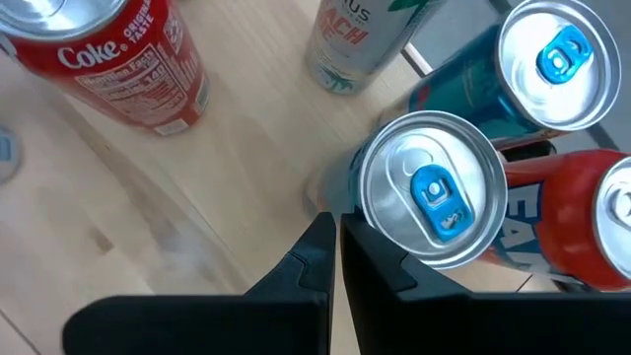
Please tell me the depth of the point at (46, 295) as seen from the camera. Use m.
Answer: roughly 0.239 m
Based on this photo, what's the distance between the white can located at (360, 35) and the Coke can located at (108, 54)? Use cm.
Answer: roughly 11.0 cm
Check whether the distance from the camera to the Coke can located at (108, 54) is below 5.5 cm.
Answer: no
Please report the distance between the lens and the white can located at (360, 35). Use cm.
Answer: roughly 16.0 cm
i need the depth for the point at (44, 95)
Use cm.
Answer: roughly 25.2 cm
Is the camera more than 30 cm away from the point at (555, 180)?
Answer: no
